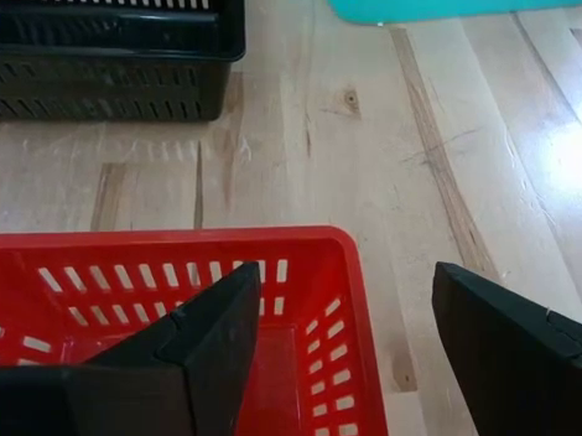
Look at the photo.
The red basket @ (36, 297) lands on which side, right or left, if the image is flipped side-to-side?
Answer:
Right.
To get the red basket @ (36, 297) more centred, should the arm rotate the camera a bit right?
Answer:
No.
